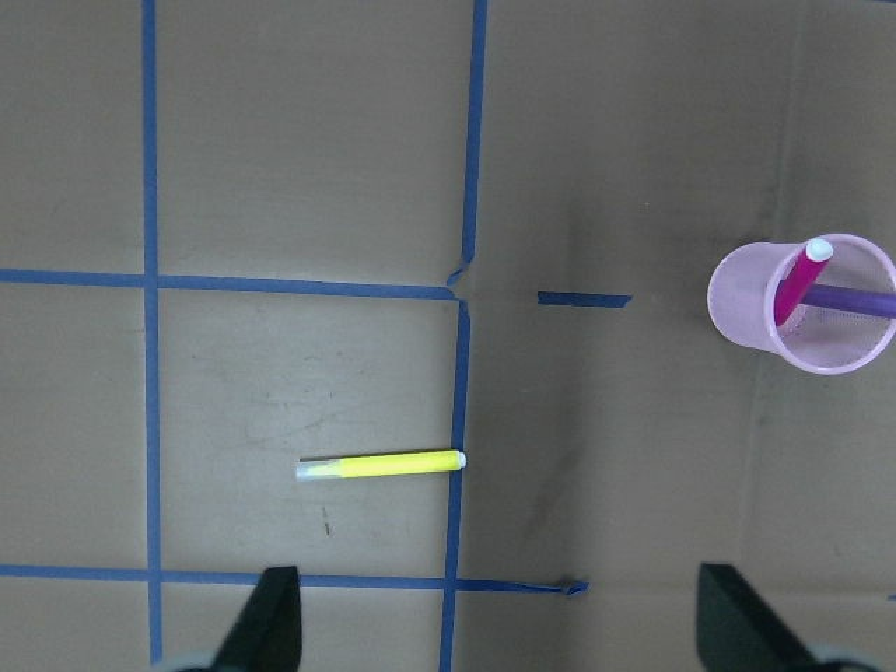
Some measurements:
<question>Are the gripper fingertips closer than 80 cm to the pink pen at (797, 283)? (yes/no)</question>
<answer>yes</answer>
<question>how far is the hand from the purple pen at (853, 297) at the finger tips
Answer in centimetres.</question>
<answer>37.1</answer>
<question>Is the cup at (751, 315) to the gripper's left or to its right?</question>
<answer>right</answer>
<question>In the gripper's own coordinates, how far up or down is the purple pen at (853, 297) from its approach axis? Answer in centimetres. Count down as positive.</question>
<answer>-5.6</answer>
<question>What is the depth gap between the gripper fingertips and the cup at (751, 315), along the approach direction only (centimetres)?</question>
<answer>28.5</answer>
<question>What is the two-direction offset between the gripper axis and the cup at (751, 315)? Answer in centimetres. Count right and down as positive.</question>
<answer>19.1, -4.3</answer>
